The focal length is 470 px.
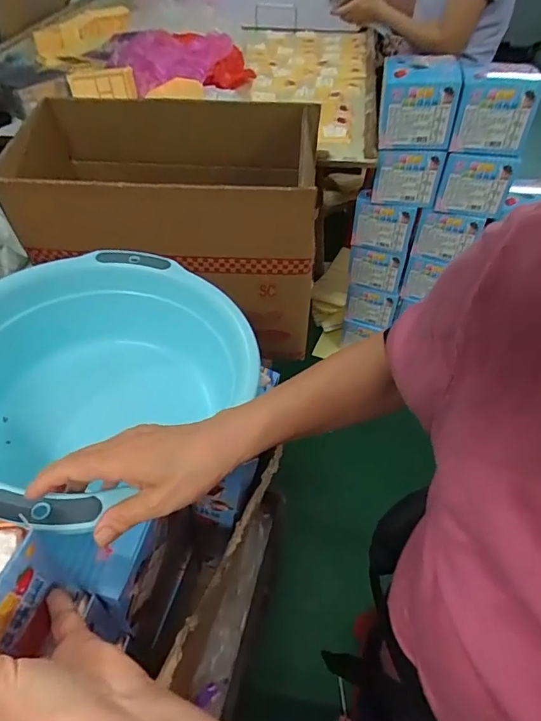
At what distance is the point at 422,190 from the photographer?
101.2cm

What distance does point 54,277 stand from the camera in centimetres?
51.9

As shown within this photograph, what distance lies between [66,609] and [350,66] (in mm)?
1449

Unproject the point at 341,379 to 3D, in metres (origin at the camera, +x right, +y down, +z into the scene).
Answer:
(0.060, 0.016, 0.401)

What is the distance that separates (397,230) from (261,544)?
0.751 meters

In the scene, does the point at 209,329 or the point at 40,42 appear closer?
the point at 209,329

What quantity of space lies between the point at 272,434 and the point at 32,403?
31.2 centimetres

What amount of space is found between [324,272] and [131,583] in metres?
1.431

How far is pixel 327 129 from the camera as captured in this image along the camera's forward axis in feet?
3.413

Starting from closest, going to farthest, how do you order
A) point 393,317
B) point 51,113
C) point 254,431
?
point 254,431
point 51,113
point 393,317

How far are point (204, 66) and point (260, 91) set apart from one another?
0.511 feet

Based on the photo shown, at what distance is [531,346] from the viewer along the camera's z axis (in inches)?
8.29

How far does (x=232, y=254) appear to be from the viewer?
2.603 ft

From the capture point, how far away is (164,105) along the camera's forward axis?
84.2 cm

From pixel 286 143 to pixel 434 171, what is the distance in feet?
1.059

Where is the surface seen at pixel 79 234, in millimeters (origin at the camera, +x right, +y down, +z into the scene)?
(-317, -209, 778)

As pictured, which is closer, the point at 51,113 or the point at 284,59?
the point at 51,113

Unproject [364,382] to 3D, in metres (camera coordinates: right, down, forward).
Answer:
(0.080, 0.019, 0.404)

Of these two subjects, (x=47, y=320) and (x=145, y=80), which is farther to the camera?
(x=145, y=80)

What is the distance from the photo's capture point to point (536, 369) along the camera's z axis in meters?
0.210

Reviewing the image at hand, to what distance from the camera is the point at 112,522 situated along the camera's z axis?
1.111ft

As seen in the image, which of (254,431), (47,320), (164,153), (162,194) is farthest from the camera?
(164,153)

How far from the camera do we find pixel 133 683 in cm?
25.0
